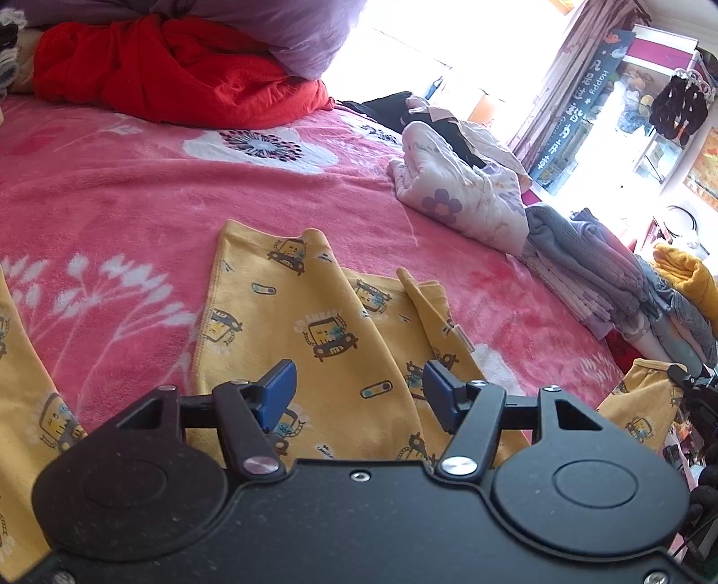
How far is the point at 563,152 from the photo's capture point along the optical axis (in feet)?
5.581

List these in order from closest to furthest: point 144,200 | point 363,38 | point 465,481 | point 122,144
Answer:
point 465,481 < point 144,200 < point 122,144 < point 363,38

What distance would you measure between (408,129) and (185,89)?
32.3 centimetres

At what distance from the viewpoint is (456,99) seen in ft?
9.257

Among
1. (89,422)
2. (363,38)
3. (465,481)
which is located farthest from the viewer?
(363,38)

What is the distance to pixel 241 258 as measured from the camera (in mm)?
216

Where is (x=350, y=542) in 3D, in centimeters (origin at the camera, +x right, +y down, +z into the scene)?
(-0.2, 4.0, 4.2)

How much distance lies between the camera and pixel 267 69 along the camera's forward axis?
0.408 m

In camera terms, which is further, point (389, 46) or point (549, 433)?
point (389, 46)

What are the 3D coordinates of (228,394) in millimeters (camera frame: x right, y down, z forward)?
(-38, 30, 89)

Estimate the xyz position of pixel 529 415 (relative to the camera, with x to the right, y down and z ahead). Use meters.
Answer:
(0.052, 0.038, 0.088)

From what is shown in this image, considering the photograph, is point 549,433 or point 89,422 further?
point 89,422

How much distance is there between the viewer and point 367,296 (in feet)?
0.812

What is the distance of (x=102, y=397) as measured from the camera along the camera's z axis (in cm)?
11.5

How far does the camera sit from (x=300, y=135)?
1.596 ft

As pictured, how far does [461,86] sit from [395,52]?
0.726 meters

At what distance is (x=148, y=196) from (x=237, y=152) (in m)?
0.152

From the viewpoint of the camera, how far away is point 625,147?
1275mm

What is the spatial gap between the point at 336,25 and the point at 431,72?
2.934 metres

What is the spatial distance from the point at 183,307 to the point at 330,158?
351 mm

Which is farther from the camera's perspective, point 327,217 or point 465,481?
point 327,217

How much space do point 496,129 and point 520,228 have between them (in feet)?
6.545

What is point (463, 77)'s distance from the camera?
267.5 cm
